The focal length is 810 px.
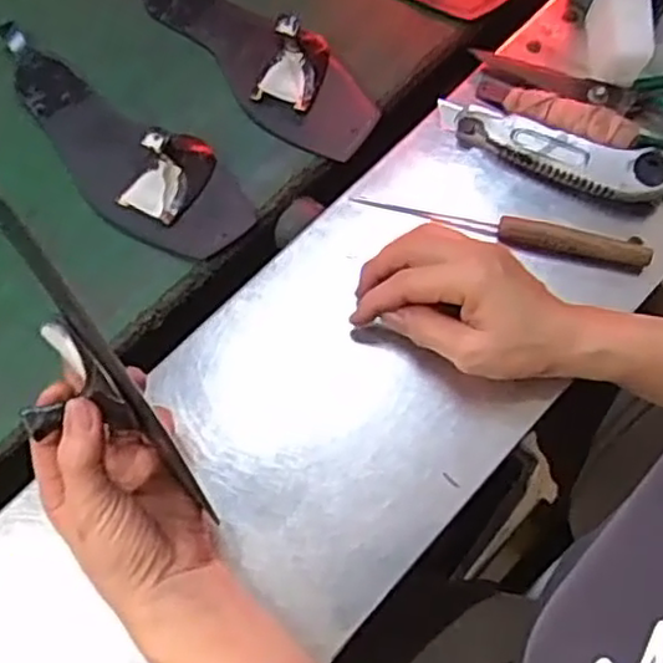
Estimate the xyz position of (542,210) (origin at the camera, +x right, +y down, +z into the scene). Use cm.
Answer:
(14.6, -8.3, 55.0)

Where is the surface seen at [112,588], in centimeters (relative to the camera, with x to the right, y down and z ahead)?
(-11.0, 13.0, 42.3)

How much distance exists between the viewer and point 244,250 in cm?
56.5

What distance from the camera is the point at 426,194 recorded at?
0.555 m

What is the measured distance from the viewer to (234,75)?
0.611m

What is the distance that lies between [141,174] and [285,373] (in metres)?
0.183

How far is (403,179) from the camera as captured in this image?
0.557m

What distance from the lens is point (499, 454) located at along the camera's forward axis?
49.3cm

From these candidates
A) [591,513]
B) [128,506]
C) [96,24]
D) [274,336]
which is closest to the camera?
[128,506]

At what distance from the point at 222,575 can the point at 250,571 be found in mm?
23

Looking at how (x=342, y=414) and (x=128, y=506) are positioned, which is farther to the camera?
(x=342, y=414)

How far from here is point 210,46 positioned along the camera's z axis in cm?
62.5

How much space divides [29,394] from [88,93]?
230mm

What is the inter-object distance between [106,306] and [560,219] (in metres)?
0.312

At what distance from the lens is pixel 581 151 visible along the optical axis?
533mm

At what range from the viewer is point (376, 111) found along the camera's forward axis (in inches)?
23.22

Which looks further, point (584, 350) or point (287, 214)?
point (287, 214)

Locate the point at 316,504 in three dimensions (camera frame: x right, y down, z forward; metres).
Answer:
(-0.008, 0.101, 0.482)

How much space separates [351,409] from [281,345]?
6.1 centimetres

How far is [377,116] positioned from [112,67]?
20.3 cm

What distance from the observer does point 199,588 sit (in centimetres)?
43.3

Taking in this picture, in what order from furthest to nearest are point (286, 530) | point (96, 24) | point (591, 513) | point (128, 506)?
point (96, 24)
point (591, 513)
point (286, 530)
point (128, 506)

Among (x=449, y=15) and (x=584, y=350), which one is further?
(x=449, y=15)
